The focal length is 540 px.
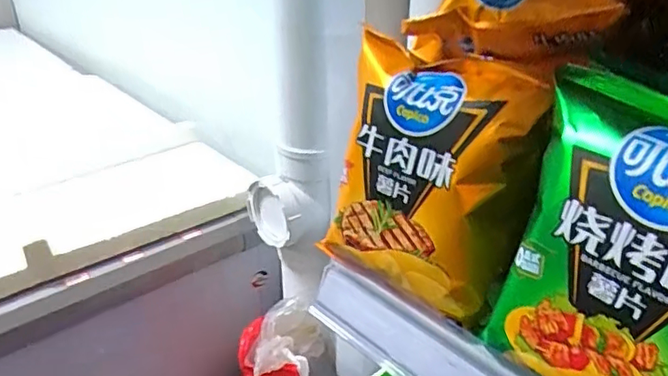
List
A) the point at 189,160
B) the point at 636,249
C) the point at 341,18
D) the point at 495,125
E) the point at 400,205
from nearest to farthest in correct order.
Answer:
the point at 636,249 → the point at 495,125 → the point at 400,205 → the point at 341,18 → the point at 189,160

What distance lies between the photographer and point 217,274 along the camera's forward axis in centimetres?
103.7

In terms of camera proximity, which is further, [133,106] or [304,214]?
[133,106]

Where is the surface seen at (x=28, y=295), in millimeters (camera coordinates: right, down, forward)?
(-448, 158, 798)

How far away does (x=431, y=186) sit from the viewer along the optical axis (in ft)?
1.108

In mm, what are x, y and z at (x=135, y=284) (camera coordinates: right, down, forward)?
(-330, 160, 906)

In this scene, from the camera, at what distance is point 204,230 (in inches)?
38.55

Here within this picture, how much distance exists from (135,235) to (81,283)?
4.44 inches

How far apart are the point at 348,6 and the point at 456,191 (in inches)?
17.63

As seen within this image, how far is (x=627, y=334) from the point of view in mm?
262

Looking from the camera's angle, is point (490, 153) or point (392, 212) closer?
point (490, 153)

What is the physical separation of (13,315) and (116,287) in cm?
14.7

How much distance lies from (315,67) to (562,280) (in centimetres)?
62.5

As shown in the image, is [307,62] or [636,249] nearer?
[636,249]

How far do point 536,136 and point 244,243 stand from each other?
0.794 meters

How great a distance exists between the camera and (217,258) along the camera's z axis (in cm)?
101.9

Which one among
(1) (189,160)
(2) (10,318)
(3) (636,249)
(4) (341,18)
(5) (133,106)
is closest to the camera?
(3) (636,249)

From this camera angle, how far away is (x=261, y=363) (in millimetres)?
859

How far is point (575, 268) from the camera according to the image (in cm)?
27.9

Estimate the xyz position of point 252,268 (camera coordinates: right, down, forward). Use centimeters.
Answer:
(-16.3, 16.0, 108.9)

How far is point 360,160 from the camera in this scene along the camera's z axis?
36.3 cm

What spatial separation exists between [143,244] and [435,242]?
0.697m

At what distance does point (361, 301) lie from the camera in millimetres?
400
